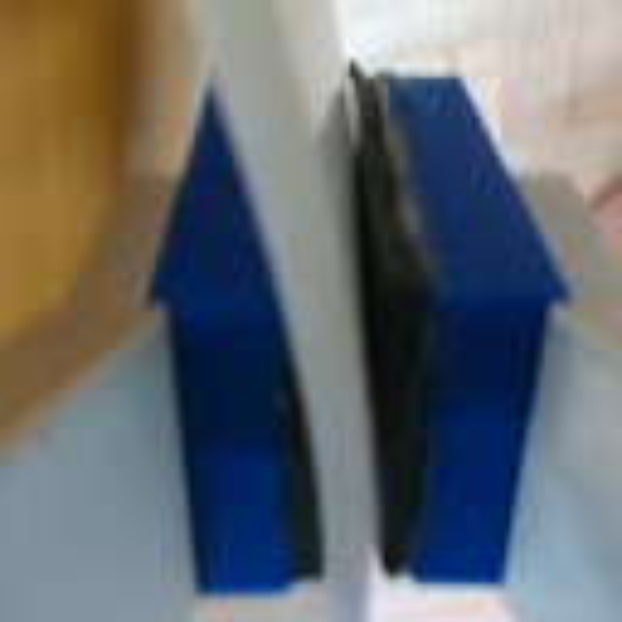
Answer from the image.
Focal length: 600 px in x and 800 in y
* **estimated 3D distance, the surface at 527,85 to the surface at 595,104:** 1 inch
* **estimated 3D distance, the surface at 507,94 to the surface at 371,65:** 2 inches
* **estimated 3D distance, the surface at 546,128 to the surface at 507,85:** 1 inch
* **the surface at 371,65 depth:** 9 inches
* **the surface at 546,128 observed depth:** 10 inches
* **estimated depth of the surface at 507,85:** 10 inches
